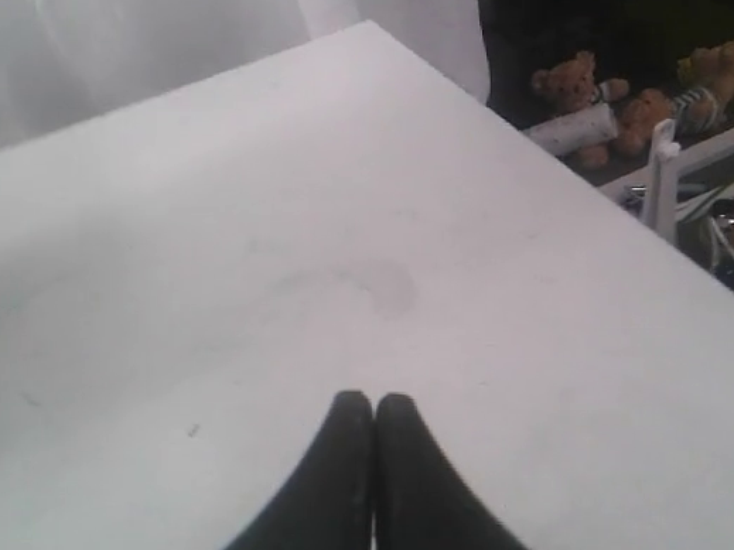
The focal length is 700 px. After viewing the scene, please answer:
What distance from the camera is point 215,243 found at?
471 mm

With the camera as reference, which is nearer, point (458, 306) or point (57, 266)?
point (458, 306)

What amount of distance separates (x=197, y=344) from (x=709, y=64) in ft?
5.660

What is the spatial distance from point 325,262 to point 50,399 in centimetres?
17.1

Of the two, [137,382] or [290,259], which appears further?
[290,259]

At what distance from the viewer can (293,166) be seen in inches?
20.81

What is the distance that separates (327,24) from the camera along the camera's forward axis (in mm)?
780

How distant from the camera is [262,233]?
46.8cm

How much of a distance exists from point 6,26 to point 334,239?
460 millimetres

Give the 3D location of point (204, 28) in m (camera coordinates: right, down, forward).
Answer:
(-0.175, -0.265, 0.749)

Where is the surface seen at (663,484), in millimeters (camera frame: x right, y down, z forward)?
(116, 81, 275)

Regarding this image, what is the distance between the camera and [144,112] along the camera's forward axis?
66.3 centimetres

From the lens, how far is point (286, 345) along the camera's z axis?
1.243 feet

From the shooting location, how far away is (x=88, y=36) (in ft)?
2.334

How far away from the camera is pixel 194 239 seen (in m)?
0.479

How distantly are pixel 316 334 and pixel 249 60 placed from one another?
1.639ft

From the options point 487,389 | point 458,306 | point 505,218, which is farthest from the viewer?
point 505,218

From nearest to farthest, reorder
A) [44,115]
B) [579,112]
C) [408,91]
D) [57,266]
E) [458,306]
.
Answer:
[458,306], [57,266], [408,91], [44,115], [579,112]

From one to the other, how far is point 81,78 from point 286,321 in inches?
18.89

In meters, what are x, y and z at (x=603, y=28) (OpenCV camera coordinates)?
(0.700, -0.730, 2.063)

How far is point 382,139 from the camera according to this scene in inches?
20.94

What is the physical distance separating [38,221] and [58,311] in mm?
132

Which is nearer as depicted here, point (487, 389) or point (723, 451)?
point (723, 451)
